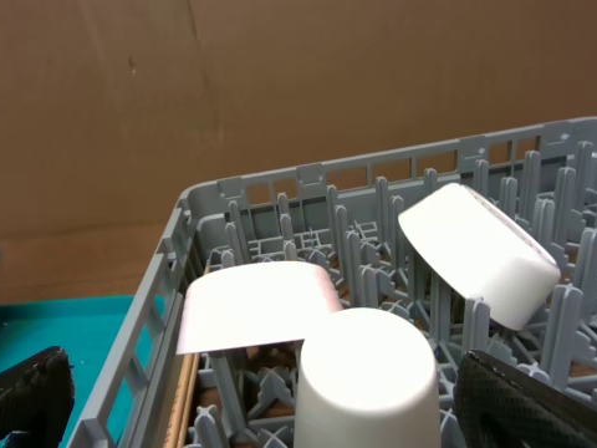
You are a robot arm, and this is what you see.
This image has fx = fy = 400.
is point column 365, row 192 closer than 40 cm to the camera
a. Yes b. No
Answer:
b. No
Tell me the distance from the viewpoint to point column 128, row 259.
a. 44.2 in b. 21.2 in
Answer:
b. 21.2 in
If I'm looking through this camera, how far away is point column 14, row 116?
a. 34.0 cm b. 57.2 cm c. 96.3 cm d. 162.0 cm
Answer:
b. 57.2 cm
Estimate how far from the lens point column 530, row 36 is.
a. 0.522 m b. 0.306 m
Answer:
a. 0.522 m
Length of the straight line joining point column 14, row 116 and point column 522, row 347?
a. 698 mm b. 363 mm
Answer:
a. 698 mm
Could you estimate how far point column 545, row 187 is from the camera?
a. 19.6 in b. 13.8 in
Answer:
a. 19.6 in
